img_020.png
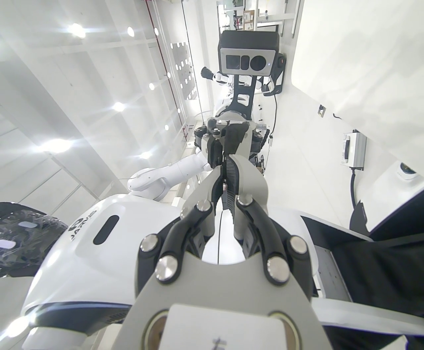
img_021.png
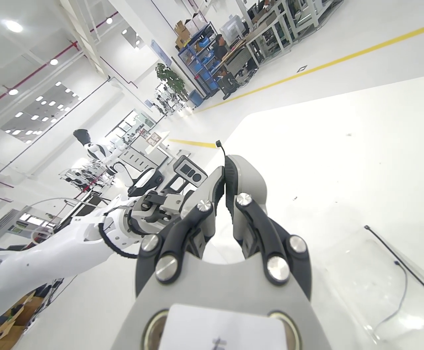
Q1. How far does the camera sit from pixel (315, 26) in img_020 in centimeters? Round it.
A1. 39 cm from the camera.

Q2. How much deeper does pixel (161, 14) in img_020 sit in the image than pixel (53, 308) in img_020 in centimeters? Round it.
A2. It's 560 cm deeper.

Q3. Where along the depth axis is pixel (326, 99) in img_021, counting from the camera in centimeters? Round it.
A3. It's 49 cm away.

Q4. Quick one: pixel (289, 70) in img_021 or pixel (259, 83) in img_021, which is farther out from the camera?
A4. Pixel (259, 83) in img_021 is deeper.

